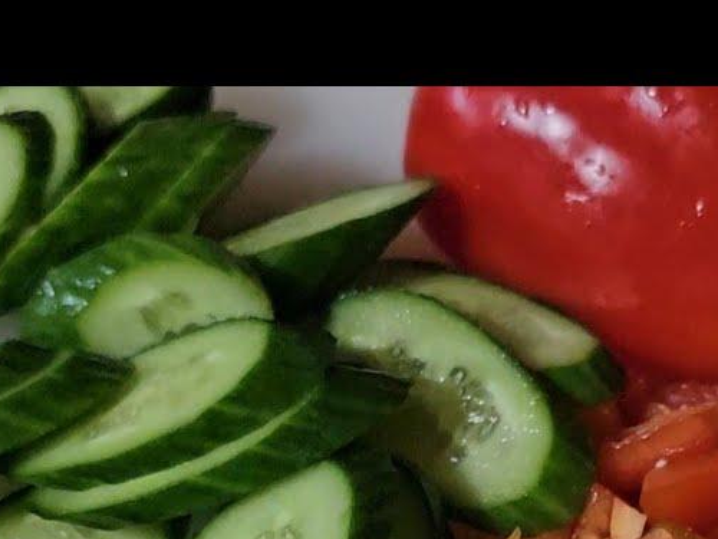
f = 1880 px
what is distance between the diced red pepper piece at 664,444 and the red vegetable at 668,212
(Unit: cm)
Best guess: 3.6 centimeters.
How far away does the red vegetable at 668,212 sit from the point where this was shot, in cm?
Roughly 28.5 centimeters from the viewpoint.
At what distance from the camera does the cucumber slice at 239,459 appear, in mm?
Roughly 248 millimeters from the viewpoint.
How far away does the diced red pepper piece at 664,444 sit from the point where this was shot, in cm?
The camera is 27.6 centimeters from the diced red pepper piece at 664,444.
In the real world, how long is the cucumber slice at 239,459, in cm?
Probably 5.1 centimeters.
